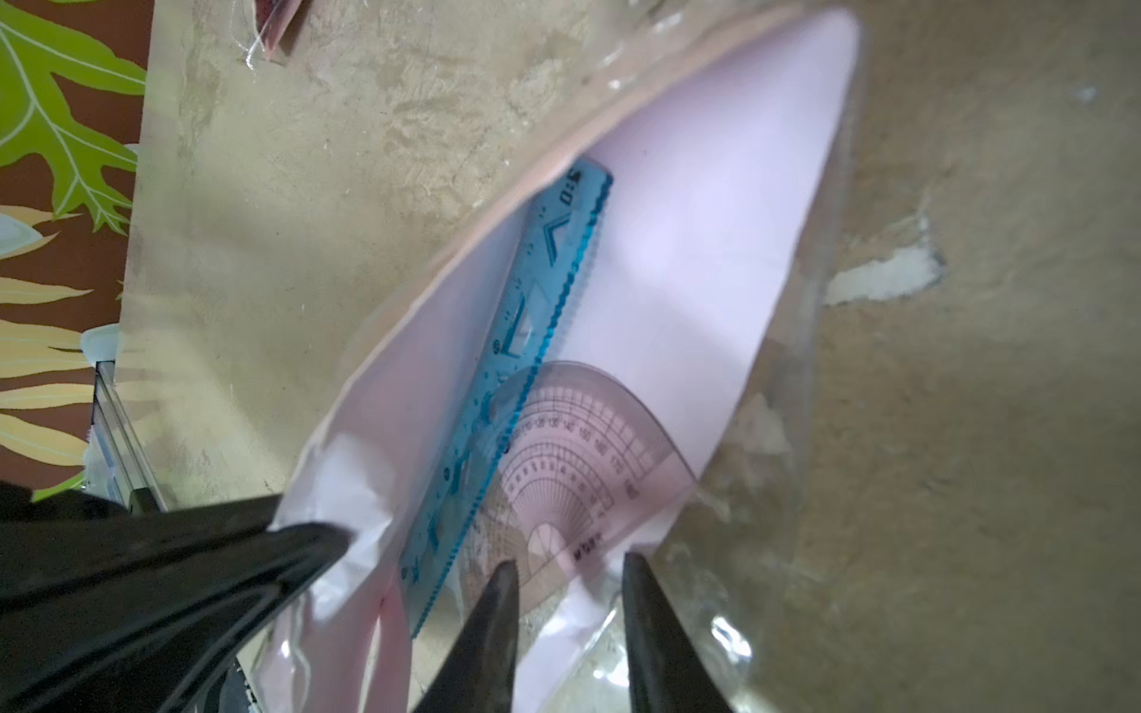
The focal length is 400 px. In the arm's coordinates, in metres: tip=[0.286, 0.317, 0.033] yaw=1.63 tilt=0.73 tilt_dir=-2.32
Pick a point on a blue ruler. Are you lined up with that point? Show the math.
Blue ruler: pixel (544, 290)
Where the gripper would land if it went straight down: (599, 558)
Offset right in the image ≈ -0.017 m
Offset up in the image ≈ 0.069 m
Image right, in the arm's axes = (cos(yaw), sin(yaw)) = (cos(1.63), sin(1.63)) = (-0.059, 0.998)
Image up, in the arm's axes = (-sin(yaw), cos(yaw)) = (-0.998, -0.059)
Move = offset right · image right + offset up · image up = -0.017 · (-0.059, 0.998) + 0.069 · (-0.998, -0.059) = (-0.068, -0.021) m
Goal = tip + move = (0.286, 0.317) + (-0.068, -0.021) = (0.218, 0.296) m
Length of the move = √((-0.068)² + (-0.021)²) = 0.071 m
Lined up (within 0.02 m)? 0.071 ≥ 0.02, so no
